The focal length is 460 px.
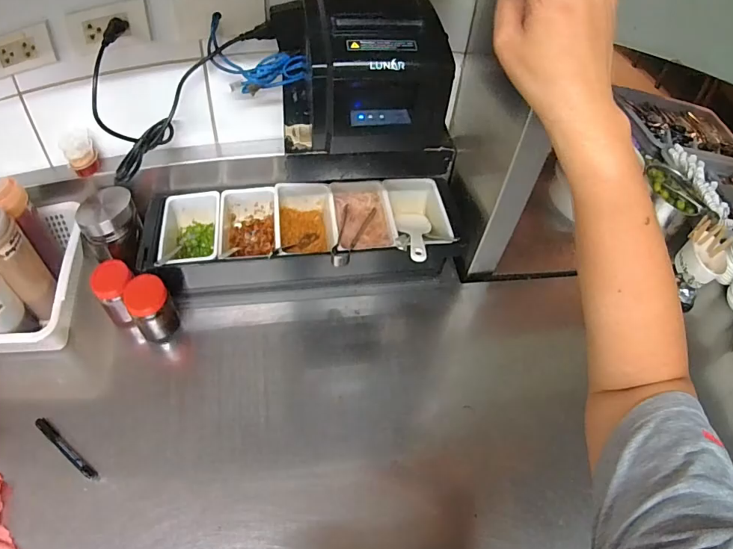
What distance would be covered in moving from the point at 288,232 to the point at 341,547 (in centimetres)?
48.0

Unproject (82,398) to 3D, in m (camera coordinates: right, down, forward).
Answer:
(-0.423, 0.184, 0.578)

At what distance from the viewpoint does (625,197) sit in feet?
0.83

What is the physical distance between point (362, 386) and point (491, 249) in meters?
0.29

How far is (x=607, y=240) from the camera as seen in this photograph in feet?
0.88

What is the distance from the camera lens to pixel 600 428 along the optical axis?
30.4 cm

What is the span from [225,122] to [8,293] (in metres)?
0.42

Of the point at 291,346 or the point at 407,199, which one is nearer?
the point at 291,346

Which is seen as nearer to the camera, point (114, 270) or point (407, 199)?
point (114, 270)

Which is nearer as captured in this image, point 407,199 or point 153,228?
point 153,228

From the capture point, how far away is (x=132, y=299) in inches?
23.46

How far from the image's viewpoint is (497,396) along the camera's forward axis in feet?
2.08

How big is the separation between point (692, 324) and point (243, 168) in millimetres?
990

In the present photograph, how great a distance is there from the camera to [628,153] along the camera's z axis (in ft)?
0.80

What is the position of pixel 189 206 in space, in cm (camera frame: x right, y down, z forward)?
(-28.8, -11.4, 70.8)

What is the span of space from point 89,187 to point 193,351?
34.5 cm

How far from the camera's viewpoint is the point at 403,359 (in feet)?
2.20

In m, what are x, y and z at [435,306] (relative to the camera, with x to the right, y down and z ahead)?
(0.109, 0.051, 0.724)

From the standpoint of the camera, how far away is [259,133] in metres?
0.68

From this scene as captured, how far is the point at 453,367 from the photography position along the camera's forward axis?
66.2 cm

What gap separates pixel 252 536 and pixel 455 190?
59.6 centimetres
